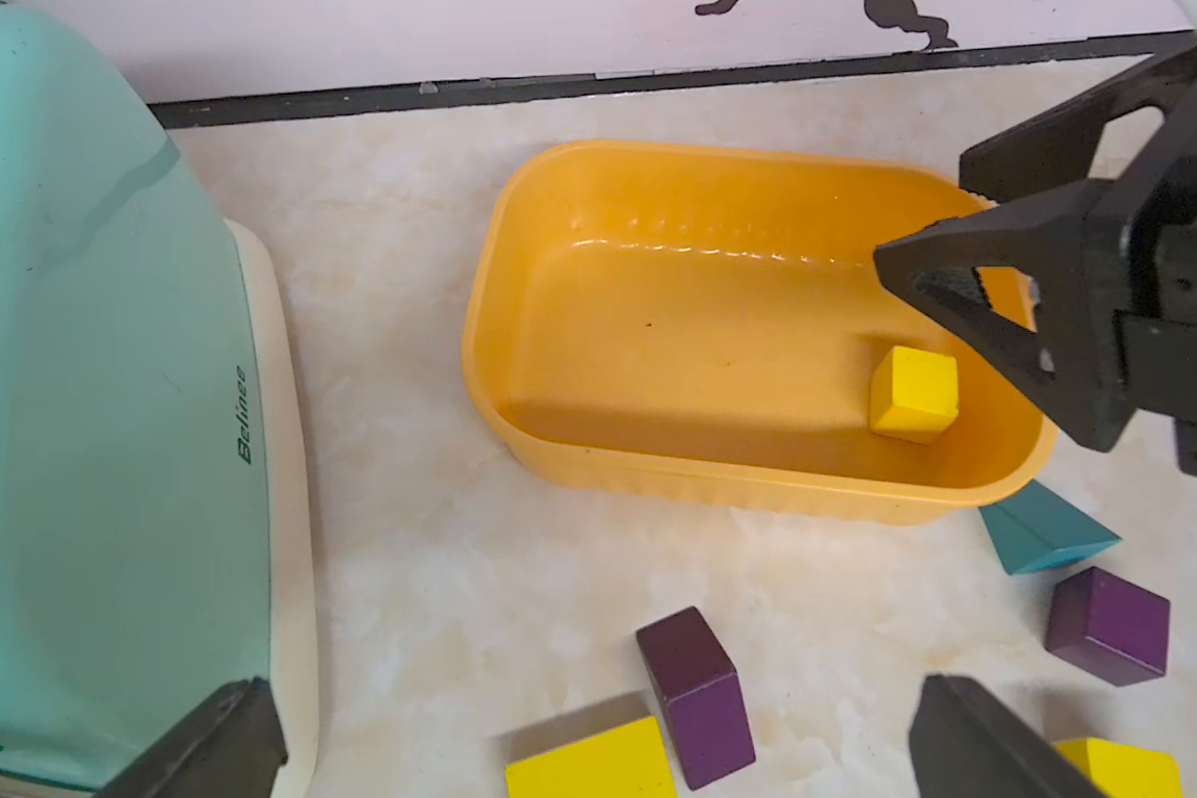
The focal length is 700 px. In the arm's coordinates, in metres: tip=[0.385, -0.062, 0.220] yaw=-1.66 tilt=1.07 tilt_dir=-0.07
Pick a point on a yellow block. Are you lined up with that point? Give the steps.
Yellow block: pixel (597, 784)
Where the gripper would land if lowered vertically: (606, 793)
Gap right in the picture ≈ -0.003 m
Gap up in the picture ≈ 0.002 m
Picture right, in the arm's axes = (cos(yaw), sin(yaw)) = (cos(-1.66), sin(-1.66)) = (-0.089, -0.996)
Picture up, in the arm's axes = (-sin(yaw), cos(yaw)) = (0.996, -0.089)
Move = gap right · picture right + gap up · picture up = -0.003 · (-0.089, -0.996) + 0.002 · (0.996, -0.089) = (0.002, 0.003) m
Target = tip + move = (0.385, -0.062) + (0.002, 0.003) = (0.387, -0.059) m
Length of the move = √(0.002² + 0.003²) = 0.004 m
Lined up (within 0.02 m)? 0.004 < 0.02, so yes
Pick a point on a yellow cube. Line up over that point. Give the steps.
Yellow cube: pixel (916, 394)
Where the gripper would land if lowered vertically: (606, 793)
Gap right in the picture ≈ 0.143 m
Gap up in the picture ≈ 0.142 m
Picture right, in the arm's axes = (cos(yaw), sin(yaw)) = (cos(-1.66), sin(-1.66)) = (-0.089, -0.996)
Picture up, in the arm's axes = (-sin(yaw), cos(yaw)) = (0.996, -0.089)
Move = gap right · picture right + gap up · picture up = 0.143 · (-0.089, -0.996) + 0.142 · (0.996, -0.089) = (0.129, -0.155) m
Target = tip + move = (0.385, -0.062) + (0.129, -0.155) = (0.514, -0.217) m
Length of the move = √(0.129² + (-0.155)²) = 0.202 m
Lined up before the move (within 0.02 m)? 0.202 ≥ 0.02, so no
